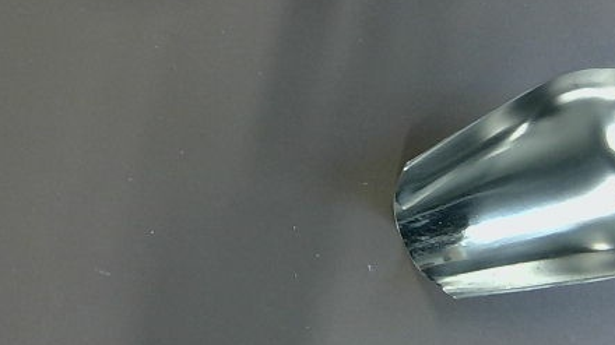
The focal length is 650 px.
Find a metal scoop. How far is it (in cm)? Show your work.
Pixel: (584, 180)
Opposite edges: (571, 73), (599, 278)
Size in pixels = √((599 - 571)² + (278 - 73)²) = 207 px
Actual size ≈ 9.7 cm
Distance = focal length × actual size / size in pixels = 650 × 9.7 / 207 = 30.5 cm
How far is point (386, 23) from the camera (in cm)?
35.0
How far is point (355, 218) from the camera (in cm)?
33.7
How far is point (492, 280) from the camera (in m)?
0.317
